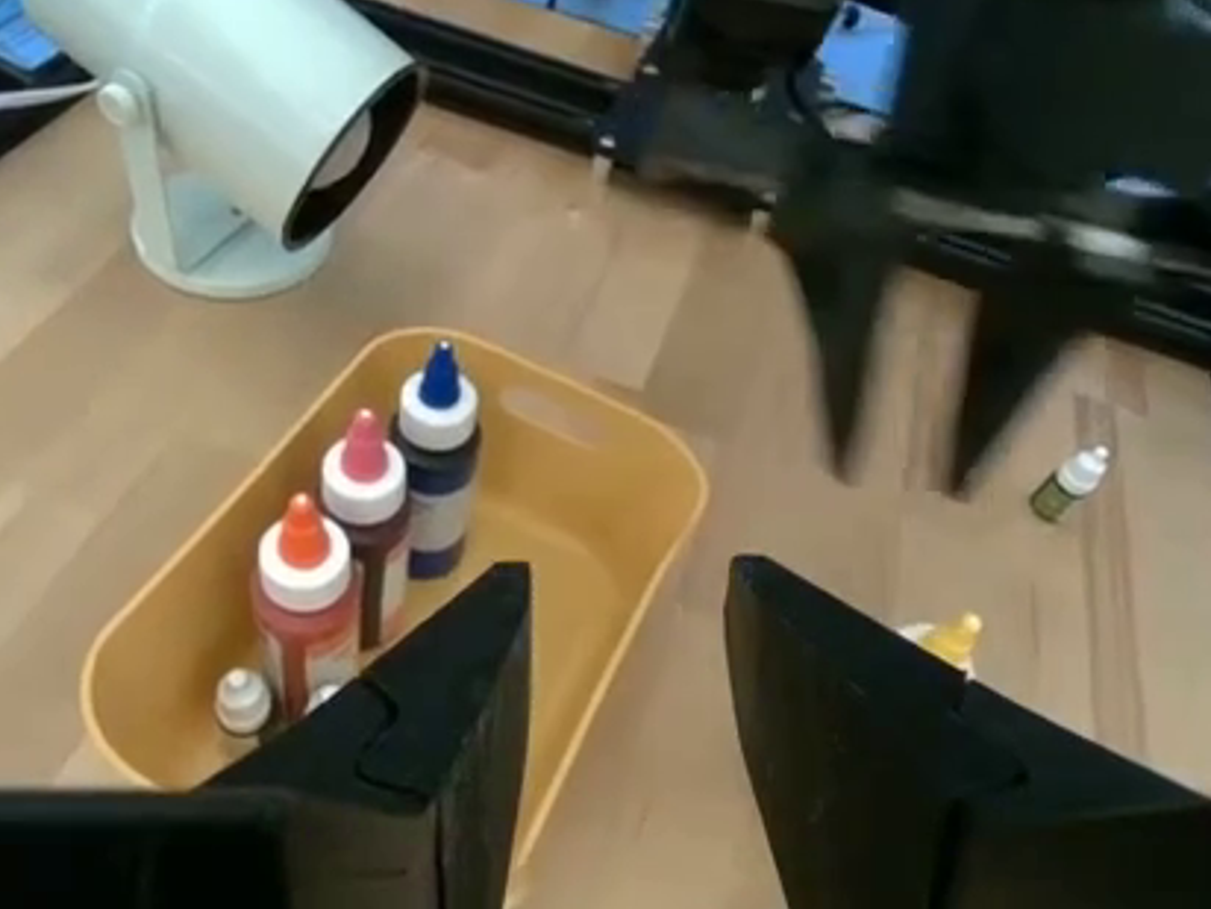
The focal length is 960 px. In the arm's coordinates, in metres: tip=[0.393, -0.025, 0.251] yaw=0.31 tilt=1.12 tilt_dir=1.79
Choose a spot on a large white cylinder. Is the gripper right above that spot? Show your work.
Large white cylinder: pixel (171, 1)
Where the gripper would land: below the image
Error right in the image ≈ -0.154 m
Error up in the image ≈ 0.340 m
Image right, in the arm's axes = (cos(yaw), sin(yaw)) = (cos(0.31), sin(0.31)) = (0.952, 0.305)
Image up, in the arm's axes = (-sin(yaw), cos(yaw)) = (-0.305, 0.952)
Move = error right · image right + error up · image up = -0.154 · (0.952, 0.305) + 0.340 · (-0.305, 0.952) = (-0.250, 0.277) m
New position = tip + move = (0.393, -0.025) + (-0.250, 0.277) = (0.143, 0.252) m
Distance to move = √((-0.250)² + 0.277²) = 0.373 m
Lined up (within 0.02 m)? 0.373 ≥ 0.02, so no
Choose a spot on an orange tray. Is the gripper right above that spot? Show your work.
Orange tray: pixel (589, 478)
Where the gripper would land: below the image
Error right in the image ≈ 0.043 m
Error up in the image ≈ 0.204 m
Image right, in the arm's axes = (cos(yaw), sin(yaw)) = (cos(0.31), sin(0.31)) = (0.952, 0.305)
Image up, in the arm's axes = (-sin(yaw), cos(yaw)) = (-0.305, 0.952)
Move = error right · image right + error up · image up = 0.043 · (0.952, 0.305) + 0.204 · (-0.305, 0.952) = (-0.021, 0.207) m
New position = tip + move = (0.393, -0.025) + (-0.021, 0.207) = (0.372, 0.182) m
Distance to move = √((-0.021)² + 0.207²) = 0.208 m
Lined up (within 0.02 m)? 0.208 ≥ 0.02, so no
